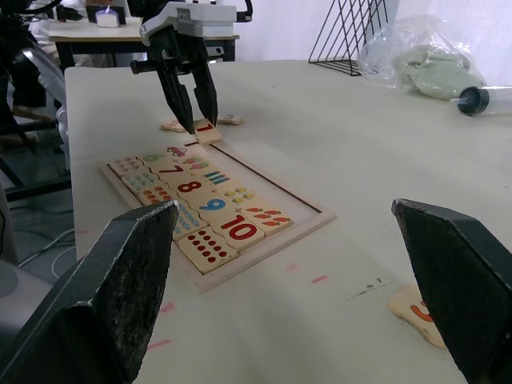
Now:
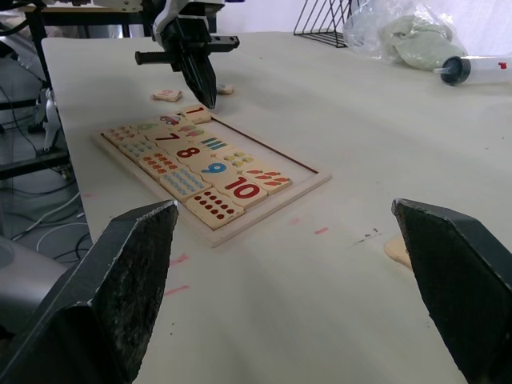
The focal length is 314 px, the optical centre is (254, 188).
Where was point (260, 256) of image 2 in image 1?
[251, 306]
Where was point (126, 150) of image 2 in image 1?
[128, 182]
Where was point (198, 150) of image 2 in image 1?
[199, 185]
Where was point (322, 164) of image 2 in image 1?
[326, 202]
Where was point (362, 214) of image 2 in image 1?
[365, 260]
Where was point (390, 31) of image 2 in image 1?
[404, 60]
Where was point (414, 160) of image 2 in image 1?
[425, 199]
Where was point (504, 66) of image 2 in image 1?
out of view
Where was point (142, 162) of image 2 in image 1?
[141, 196]
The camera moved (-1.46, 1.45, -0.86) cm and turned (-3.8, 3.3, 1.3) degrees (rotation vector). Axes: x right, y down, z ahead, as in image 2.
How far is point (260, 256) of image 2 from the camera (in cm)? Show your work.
Same point in image 1: (251, 306)
Lens distortion: small
With the camera's turn undone = (251, 306) rotated by (3.8, -3.3, -1.3) degrees = (236, 283)
Parallax in y = 283 - 256 = 27 px
Pixels from centre = 283 - 188 = 95 px
Depth = (focal length * move down - pixels from centre * move ahead) / parallax = (314 * 1.45 - 95 * (-0.86)) / 27 = (455.3 - (-81.7)) / 27 = 537 / 27 = 19.9 cm
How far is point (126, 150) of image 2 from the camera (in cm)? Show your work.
Same point in image 1: (128, 182)
Lens distortion: small
With the camera's turn undone = (128, 182) rotated by (3.8, -3.3, -1.3) degrees = (106, 164)
Parallax in x = 106 - 126 = -20 px
Pixels from centre = 106 - 254 = -148 px
Depth = (focal length * move right - pixels from centre * move ahead) / parallax = (314 * (-1.46) - (-148) * (-0.86)) / (-20) = (-458.44 - 127.28) / (-20) = -585.72 / (-20) = 29.3 cm
